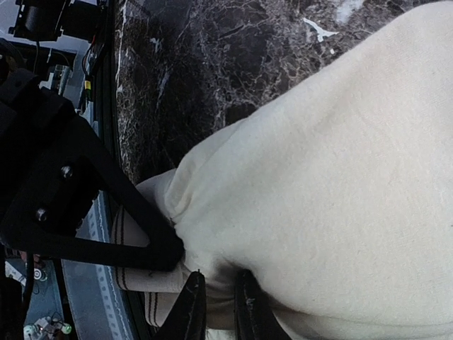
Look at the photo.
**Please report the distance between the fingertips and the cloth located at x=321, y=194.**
Approx. 0.060 meters.

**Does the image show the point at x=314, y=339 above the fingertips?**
No.

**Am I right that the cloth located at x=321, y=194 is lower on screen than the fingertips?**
No.

